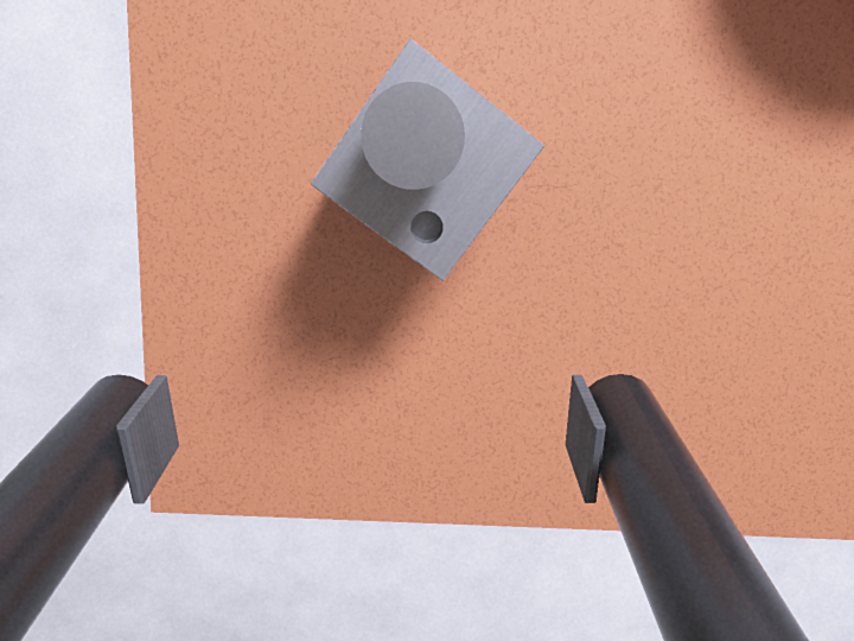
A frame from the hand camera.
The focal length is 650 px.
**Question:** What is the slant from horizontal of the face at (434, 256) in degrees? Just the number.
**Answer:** 0

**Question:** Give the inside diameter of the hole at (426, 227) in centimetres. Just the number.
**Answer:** 1.3

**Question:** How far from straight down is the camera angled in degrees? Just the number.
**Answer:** 14

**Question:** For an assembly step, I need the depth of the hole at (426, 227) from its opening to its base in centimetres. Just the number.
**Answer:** 1.3

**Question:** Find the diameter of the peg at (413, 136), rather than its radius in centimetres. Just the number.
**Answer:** 3.1

